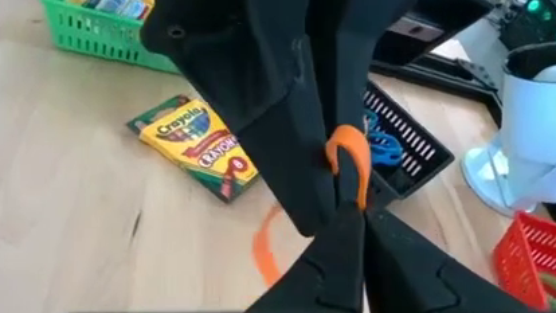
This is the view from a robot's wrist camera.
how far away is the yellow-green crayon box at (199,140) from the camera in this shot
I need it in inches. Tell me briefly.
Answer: The camera is 15.5 inches from the yellow-green crayon box at (199,140).
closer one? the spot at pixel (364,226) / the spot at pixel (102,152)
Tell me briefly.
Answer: the spot at pixel (364,226)
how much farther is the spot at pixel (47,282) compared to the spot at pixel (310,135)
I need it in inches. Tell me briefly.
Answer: Around 6.6 inches, I think.
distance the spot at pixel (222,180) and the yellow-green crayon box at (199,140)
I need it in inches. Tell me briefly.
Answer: Looks like 1.8 inches.
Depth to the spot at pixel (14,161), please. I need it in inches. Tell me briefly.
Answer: 13.2 inches, roughly.
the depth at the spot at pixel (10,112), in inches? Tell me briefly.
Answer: Depth: 14.2 inches.
